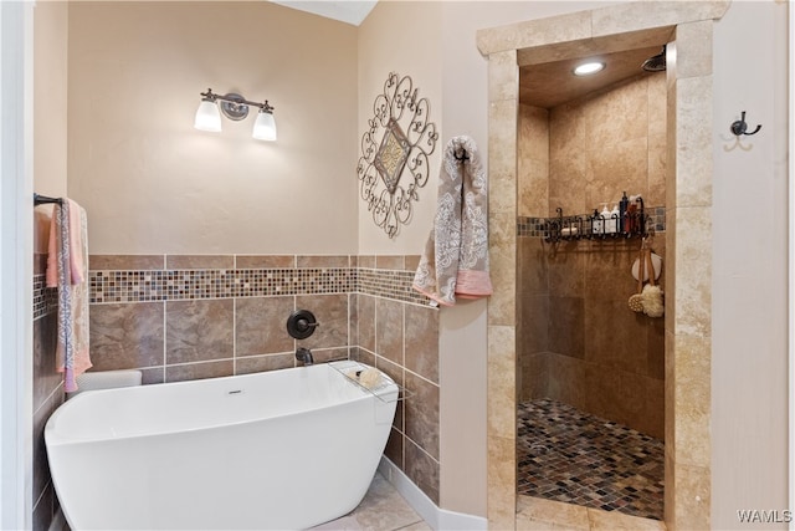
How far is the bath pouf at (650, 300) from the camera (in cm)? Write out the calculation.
Opposite edges: (651, 283), (651, 317)
Physical size ≈ 21.8 cm
Size in pixels = 317 - 283 = 34 px
Focal length ≈ 380 px
Distance from the camera = focal length · physical size / size in pixels = 380 · 21.8 / 34 = 243.6 cm
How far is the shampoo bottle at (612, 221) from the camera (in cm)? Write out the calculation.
Opposite edges: (613, 206), (615, 233)
Physical size ≈ 19.3 cm
Size in pixels = √((615 - 613)² + (233 - 206)²) = 27 px
Distance from the camera = focal length · physical size / size in pixels = 380 · 19.3 / 27 = 271.6 cm
